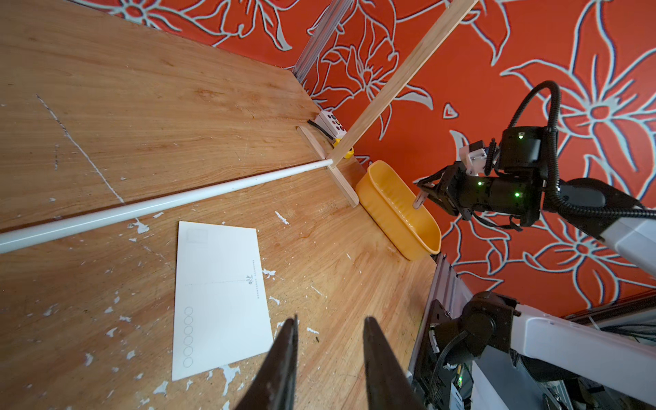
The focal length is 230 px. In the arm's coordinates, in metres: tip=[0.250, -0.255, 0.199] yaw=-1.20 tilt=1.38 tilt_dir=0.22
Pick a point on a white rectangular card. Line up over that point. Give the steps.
White rectangular card: pixel (222, 322)
Going straight down, the gripper lands at: (198, 405)
Error right in the image ≈ -0.003 m
Error up in the image ≈ 0.061 m
Image right, in the arm's axes = (cos(yaw), sin(yaw)) = (cos(-1.20), sin(-1.20)) = (0.362, -0.932)
Image up, in the arm's axes = (-sin(yaw), cos(yaw)) = (0.932, 0.362)
Move = error right × image right + error up × image up = -0.003 × (0.362, -0.932) + 0.061 × (0.932, 0.362) = (0.056, 0.025) m
Goal = tip + move = (0.250, -0.255) + (0.056, 0.025) = (0.306, -0.230) m
Length of the move = √(0.056² + 0.025²) = 0.061 m
Already lined up (within 0.02 m)? 0.061 ≥ 0.02, so no
